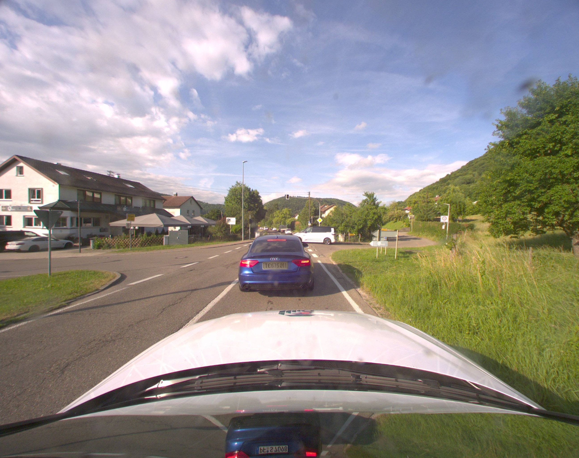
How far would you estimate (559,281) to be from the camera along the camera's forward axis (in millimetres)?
4543

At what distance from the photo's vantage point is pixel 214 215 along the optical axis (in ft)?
159

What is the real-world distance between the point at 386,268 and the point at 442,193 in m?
65.4

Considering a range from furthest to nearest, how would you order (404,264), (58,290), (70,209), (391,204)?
(391,204) → (70,209) → (404,264) → (58,290)

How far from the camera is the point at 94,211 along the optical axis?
26.8 metres

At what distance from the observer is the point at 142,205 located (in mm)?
36105

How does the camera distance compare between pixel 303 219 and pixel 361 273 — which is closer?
pixel 361 273

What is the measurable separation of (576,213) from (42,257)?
32171 millimetres

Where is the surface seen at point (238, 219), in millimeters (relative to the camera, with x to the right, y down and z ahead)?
(-11978, -1823, 47560)

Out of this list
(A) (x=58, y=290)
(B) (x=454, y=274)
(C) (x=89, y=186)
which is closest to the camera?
(B) (x=454, y=274)

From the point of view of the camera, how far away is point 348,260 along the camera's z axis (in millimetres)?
9562

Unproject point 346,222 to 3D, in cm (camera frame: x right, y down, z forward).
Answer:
(694, -72, 2838)

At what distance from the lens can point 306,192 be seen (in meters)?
51.3

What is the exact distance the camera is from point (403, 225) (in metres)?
56.0

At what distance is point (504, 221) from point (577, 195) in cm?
243

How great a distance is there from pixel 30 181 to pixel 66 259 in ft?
60.2

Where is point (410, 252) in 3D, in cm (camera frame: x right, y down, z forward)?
(811, 172, 1506)

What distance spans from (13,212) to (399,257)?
40.9m

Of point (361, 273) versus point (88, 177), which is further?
point (88, 177)

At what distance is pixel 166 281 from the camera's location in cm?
677

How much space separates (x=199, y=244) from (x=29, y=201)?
21575 millimetres

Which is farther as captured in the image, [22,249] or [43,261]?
[22,249]

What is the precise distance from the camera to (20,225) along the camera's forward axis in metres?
25.2
